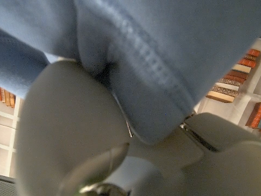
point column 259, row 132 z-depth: 57.3 cm
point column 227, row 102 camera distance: 53.4 cm
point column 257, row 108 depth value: 55.4 cm
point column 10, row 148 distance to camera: 48.4 cm
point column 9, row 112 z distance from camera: 46.4 cm
